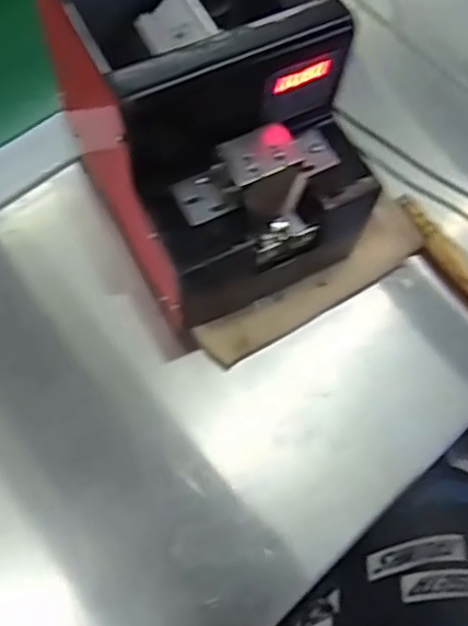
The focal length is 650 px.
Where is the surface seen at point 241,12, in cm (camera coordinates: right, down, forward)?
(0.4, -18.0, 38.5)

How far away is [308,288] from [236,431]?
703mm

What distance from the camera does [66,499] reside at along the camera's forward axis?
29.64 inches

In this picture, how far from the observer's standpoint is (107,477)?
796 millimetres

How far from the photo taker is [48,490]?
750 mm

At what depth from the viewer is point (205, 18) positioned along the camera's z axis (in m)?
0.314

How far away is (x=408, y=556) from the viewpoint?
0.528 metres

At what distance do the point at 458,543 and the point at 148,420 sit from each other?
0.392 meters

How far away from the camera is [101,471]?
2.607 ft

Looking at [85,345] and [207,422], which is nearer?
[85,345]

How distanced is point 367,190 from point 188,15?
129 millimetres

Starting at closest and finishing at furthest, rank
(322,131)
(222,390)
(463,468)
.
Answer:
(322,131) → (463,468) → (222,390)

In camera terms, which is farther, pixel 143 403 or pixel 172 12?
pixel 143 403

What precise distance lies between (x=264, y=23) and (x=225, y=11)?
0.303 ft

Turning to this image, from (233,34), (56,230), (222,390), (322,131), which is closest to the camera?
(233,34)

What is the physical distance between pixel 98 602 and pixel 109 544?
0.060 metres

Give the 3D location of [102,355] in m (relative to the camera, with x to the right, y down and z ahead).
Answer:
(-0.157, 0.050, 0.775)

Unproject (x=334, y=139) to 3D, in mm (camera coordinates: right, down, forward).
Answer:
(55, -96, 358)

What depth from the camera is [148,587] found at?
0.741 metres

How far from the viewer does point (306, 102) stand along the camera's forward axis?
0.340 m

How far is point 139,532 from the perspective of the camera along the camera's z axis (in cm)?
77.0

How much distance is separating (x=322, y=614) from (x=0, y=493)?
36.4cm

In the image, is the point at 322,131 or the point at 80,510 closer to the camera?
the point at 322,131
